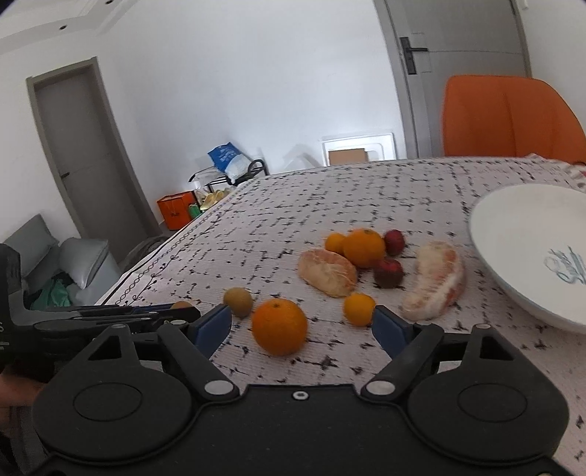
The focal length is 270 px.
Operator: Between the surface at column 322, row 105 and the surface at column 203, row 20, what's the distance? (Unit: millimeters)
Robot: 1161 millimeters
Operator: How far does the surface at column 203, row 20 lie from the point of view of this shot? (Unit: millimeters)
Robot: 1481 millimeters
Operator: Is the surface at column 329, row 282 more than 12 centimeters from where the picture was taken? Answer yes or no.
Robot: Yes
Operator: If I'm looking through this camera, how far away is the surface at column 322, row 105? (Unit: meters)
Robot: 1.612 meters
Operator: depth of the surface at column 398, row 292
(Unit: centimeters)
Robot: 21.1 centimeters
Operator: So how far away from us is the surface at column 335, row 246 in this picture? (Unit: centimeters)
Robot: 26.2 centimeters
